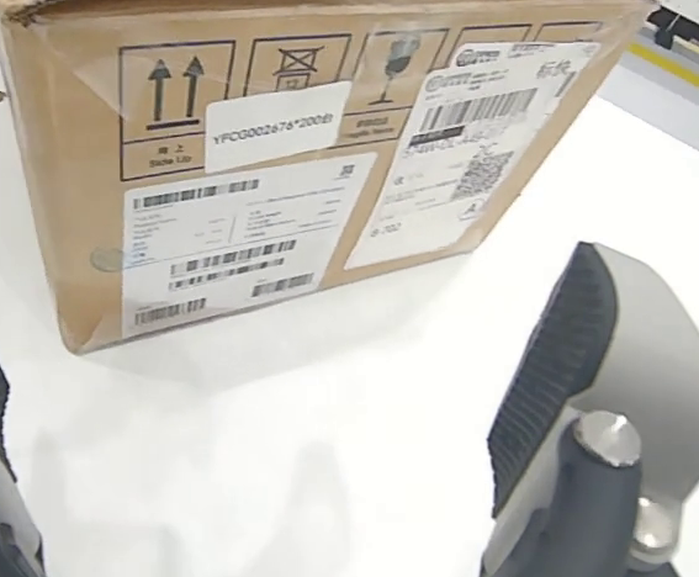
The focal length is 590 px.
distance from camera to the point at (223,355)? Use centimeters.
About 28.6cm.

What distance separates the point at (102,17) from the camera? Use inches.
Somewhere near 5.5in.

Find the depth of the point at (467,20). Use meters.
The depth is 0.197m.

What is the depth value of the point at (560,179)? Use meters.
0.439m.

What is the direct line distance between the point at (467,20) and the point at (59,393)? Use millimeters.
My estimate is 221mm.

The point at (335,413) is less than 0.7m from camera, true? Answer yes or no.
yes

